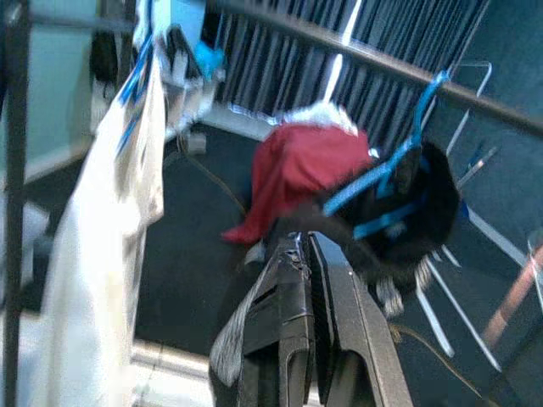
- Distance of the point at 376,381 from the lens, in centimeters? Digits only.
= 6.2
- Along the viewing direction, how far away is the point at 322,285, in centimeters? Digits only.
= 7.6
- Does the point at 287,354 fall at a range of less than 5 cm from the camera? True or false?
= false
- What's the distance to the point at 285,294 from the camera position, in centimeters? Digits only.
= 7.6
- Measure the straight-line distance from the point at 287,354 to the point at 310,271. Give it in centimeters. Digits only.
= 2.1
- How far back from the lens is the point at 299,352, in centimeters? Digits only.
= 6.5
